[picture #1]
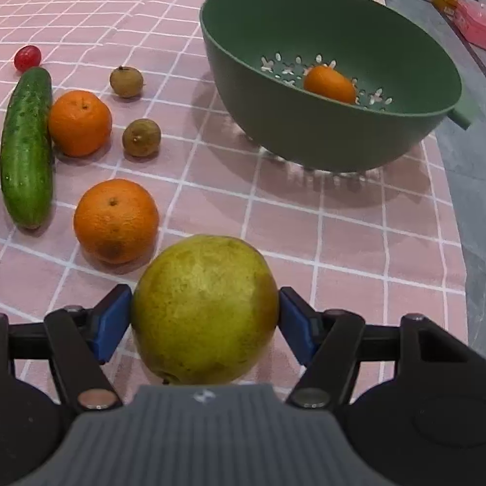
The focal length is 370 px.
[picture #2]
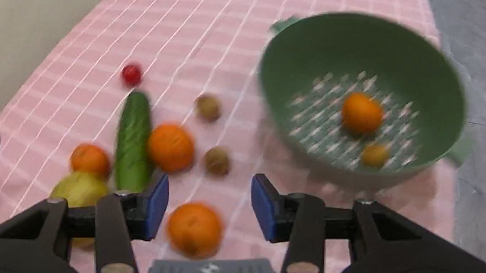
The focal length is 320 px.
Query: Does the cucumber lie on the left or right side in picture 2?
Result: left
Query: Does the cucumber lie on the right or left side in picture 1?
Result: left
